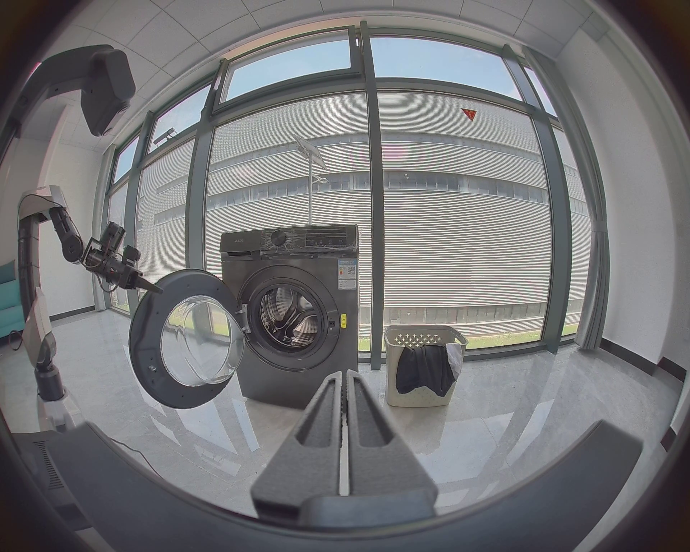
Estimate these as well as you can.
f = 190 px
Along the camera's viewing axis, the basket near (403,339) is 98 centimetres out.
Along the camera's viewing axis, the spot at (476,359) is 110 centimetres out.
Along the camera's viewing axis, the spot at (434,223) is 111 centimetres out.
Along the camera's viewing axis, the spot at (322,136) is 115 centimetres out.
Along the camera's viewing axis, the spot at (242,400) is 79 centimetres out.
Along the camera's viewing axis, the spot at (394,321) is 121 centimetres out.
